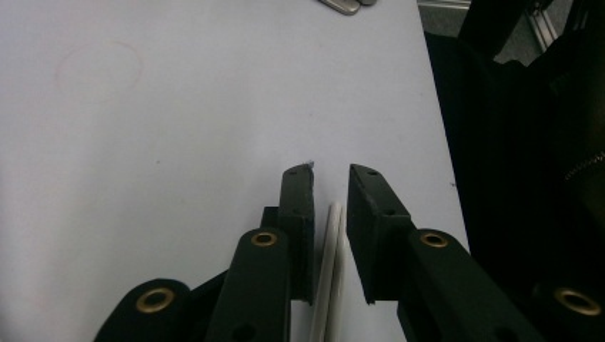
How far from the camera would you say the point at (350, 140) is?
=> It's about 14.3 centimetres away.
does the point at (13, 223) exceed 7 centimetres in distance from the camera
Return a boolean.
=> True
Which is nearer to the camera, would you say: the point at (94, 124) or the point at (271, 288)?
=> The point at (271, 288) is nearer the lens.
